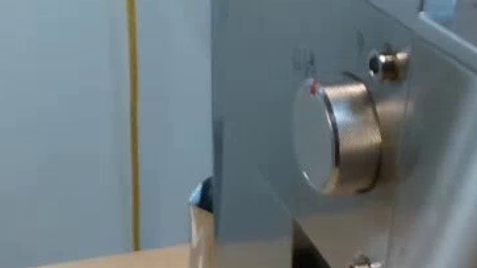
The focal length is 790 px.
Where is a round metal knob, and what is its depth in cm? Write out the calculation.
Pixel: (337, 122)
Opposite edges: (333, 84), (341, 194)
Size in the image = sqrt((341 - 333)**2 + (194 - 84)**2) = 110 px
Physical size ~ 3.5 cm
Depth = focal length * physical size / size in the image = 790 * 3.5 / 110 = 25.1 cm
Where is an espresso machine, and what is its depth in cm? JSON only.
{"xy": [397, 4], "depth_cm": 22.5}
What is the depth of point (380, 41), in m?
0.236
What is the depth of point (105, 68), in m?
1.098
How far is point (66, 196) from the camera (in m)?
1.180
